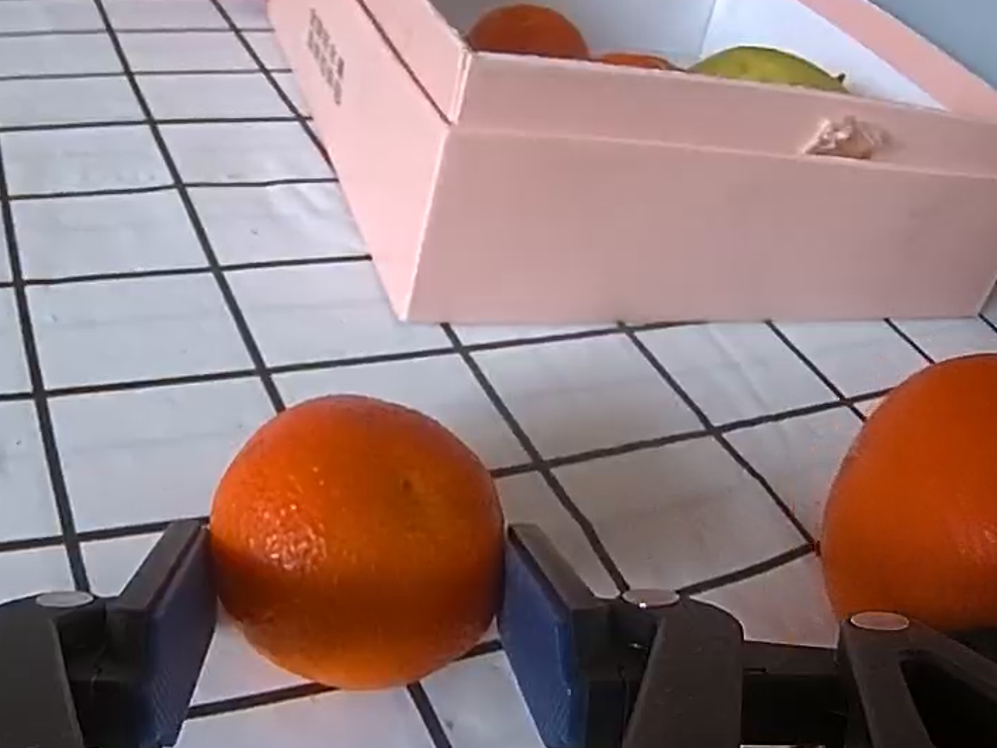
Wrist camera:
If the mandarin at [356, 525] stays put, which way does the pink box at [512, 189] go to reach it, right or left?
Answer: left
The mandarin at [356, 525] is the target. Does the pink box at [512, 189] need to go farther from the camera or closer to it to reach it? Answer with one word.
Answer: closer
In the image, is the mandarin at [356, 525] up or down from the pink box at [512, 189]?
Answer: down
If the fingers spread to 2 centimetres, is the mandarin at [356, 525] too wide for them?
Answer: yes
